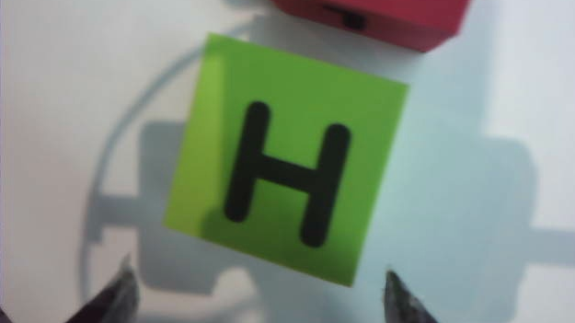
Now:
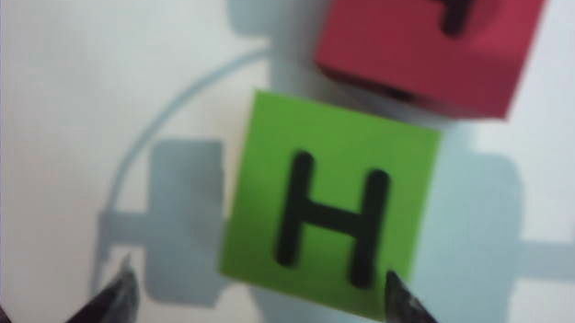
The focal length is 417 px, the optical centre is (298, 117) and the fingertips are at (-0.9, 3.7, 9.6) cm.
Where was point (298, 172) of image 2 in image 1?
[252, 124]
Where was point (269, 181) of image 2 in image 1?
[222, 134]
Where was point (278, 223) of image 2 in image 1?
[230, 178]
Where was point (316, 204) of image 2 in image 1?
[271, 159]
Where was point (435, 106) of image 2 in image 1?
[392, 33]
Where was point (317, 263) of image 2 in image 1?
[273, 221]
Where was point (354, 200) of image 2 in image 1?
[311, 155]
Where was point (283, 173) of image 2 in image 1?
[237, 126]
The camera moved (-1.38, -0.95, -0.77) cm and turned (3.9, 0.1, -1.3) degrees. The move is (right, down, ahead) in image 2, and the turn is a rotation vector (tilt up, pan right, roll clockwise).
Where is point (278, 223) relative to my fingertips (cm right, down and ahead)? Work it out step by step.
In image 1: (230, 178)
Lens distortion: small
With the camera's turn undone = (230, 178) rotated by (-3.9, -0.1, 1.3) degrees = (227, 206)
Disparity in x = 227 − 278 = -51 px
Pixels from centre = 227 − 298 = -71 px
Depth = (focal length × move right − pixels from centre × move ahead) / disparity = (417 × (-1.38) − (-71) × (-0.77)) / (-51) = (-575.46 − 54.67) / (-51) = -630.13 / (-51) = 12.4 cm
Right of the camera = (x − centre x) × depth / focal length = (278 − 298) × 12.4 / 417 = -0.6 cm
Down from the camera = (y − centre y) × depth / focal length = (223 − 117) × 12.4 / 417 = 3.2 cm
From the fingertips = (right, down, depth) − fingertips = (-0.6, 3.2, 12.4) − (-0.9, 3.7, 9.6) = (0.3, -0.5, 2.8) cm
Between the fingers? no
